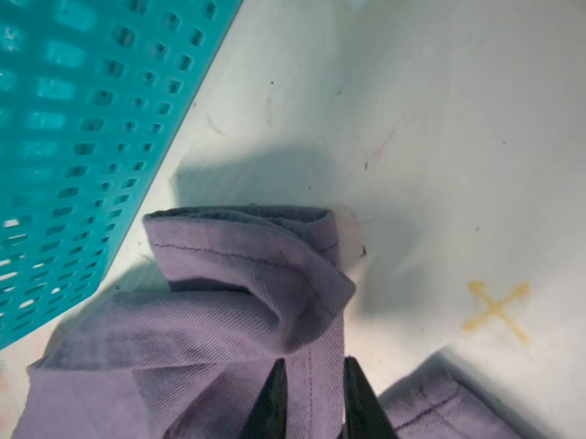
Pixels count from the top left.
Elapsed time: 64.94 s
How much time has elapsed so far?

64.94 s

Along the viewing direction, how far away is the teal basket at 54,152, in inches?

3.7

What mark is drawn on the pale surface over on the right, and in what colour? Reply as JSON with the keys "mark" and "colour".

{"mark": "X", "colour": "yellow"}

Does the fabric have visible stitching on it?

Yes, there are lines of stitching along the fabric.

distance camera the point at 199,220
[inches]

4.3

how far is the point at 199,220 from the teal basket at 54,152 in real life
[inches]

2.0

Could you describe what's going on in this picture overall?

A crumpled, folded piece of purplish-grey fabric lies on a pale, slightly marked surface, with the dark tips of a gripper near it at the bottom edge. A teal plastic basket with holes fills the upper left, and a yellow X is marked on the surface to the right. More similar fabric shows at the bottom right.

